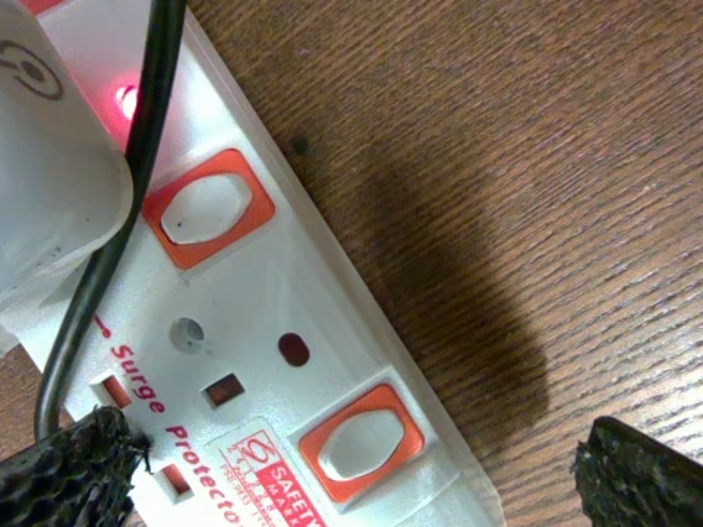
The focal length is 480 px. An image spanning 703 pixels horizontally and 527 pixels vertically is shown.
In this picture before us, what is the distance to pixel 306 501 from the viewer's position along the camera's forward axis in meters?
0.093

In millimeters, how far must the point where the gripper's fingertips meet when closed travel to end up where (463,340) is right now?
33

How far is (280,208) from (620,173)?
7.1 cm

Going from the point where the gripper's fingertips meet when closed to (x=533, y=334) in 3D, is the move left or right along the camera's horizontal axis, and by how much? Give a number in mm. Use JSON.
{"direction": "right", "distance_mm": 40}

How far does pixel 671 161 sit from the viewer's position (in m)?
0.097

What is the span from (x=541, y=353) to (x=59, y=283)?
0.100 m

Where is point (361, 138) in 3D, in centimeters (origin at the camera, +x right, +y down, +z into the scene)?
(0.2, -2.8, 10.7)

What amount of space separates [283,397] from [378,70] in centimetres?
7.2

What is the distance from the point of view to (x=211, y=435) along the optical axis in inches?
3.76

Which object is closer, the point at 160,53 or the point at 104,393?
the point at 160,53

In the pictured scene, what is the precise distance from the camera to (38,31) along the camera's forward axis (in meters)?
0.075

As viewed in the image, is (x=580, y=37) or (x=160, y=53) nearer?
(x=160, y=53)

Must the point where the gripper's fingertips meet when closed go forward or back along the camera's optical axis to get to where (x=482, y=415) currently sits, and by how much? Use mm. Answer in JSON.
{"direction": "forward", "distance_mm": 17}

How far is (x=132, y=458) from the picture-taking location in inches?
3.82

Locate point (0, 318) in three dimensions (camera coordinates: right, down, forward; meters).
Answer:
(-0.059, 0.009, 0.081)

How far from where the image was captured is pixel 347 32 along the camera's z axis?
0.105 metres

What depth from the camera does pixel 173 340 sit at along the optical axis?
3.68 inches

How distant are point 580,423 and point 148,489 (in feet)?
0.319

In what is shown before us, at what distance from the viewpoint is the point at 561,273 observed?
10.4 cm

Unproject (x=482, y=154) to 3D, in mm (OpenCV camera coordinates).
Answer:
(29, -24, 103)

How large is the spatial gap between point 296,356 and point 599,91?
8.2 centimetres

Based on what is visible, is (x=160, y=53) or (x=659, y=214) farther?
(x=659, y=214)

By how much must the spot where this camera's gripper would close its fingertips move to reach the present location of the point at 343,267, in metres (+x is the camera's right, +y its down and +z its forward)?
(-0.004, -0.034, 0.006)

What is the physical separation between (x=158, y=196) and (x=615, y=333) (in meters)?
0.100

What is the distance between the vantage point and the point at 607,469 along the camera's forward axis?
0.282 feet
